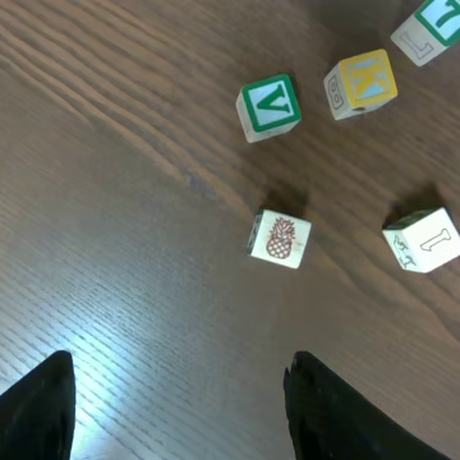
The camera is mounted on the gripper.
The estimated distance from the cube at pixel column 359, row 82 to the pineapple block at pixel column 280, row 235 is 104mm.
Width-wise, the pineapple block at pixel column 280, row 235 comes in at 34mm.
From the lens, the cube at pixel column 359, row 82 is about 249mm away.
